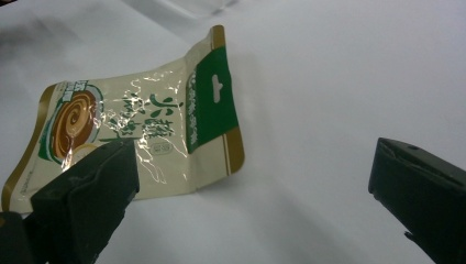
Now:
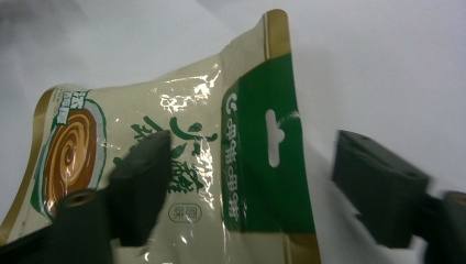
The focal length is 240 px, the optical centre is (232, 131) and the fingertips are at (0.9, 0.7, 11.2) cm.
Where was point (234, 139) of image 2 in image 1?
[193, 98]
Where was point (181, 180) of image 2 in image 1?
[158, 130]
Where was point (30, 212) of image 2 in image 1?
[37, 163]
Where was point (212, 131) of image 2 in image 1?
[180, 101]
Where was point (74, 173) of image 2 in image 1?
[78, 128]
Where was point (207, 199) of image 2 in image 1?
[176, 138]
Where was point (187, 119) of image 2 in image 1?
[162, 94]
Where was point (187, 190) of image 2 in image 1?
[162, 135]
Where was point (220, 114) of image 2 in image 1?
[185, 90]
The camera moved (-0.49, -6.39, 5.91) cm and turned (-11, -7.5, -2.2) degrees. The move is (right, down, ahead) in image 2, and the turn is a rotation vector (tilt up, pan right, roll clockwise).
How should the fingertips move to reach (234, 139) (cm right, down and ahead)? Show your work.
In image 1: (193, 98)
Lens distortion: small
Without the rotation = (193, 98) rotated by (11, 7.5, 2.2) degrees = (226, 49)
Shift in y = 49 − 139 = -90 px
Pixels from centre = 49 − 131 = -82 px
Depth = (focal length × move down − pixels from centre × move ahead) / shift = (240 × (-6.39) − (-82) × 5.91) / (-90) = (-1533.6 − (-484.62)) / (-90) = -1048.98 / (-90) = 11.7 cm
Right of the camera = (x − centre x) × depth / focal length = (234 − 232) × 11.7 / 240 = 0.1 cm
Down from the camera = (y − centre y) × depth / focal length = (139 − 131) × 11.7 / 240 = 0.4 cm
Offset = (right, down, depth) − fingertips = (0.1, 0.4, 11.7) − (0.9, 0.7, 11.2) = (-0.8, -0.3, 0.5) cm
Between the fingers? yes
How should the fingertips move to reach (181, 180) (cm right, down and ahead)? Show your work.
In image 1: (158, 130)
Lens distortion: small
Without the rotation = (158, 130) rotated by (11, 7.5, 2.2) degrees = (191, 82)
Shift in y = 82 − 180 = -98 px
Pixels from centre = 82 − 131 = -49 px
Depth = (focal length × move down − pixels from centre × move ahead) / shift = (240 × (-6.39) − (-49) × 5.91) / (-98) = (-1533.6 − (-289.59)) / (-98) = -1244.01 / (-98) = 12.7 cm
Right of the camera = (x − centre x) × depth / focal length = (181 − 232) × 12.7 / 240 = -2.7 cm
Down from the camera = (y − centre y) × depth / focal length = (180 − 131) × 12.7 / 240 = 2.6 cm
Offset = (right, down, depth) − fingertips = (-2.7, 2.6, 12.7) − (0.9, 0.7, 11.2) = (-3.6, 1.9, 1.5) cm
Between the fingers? no
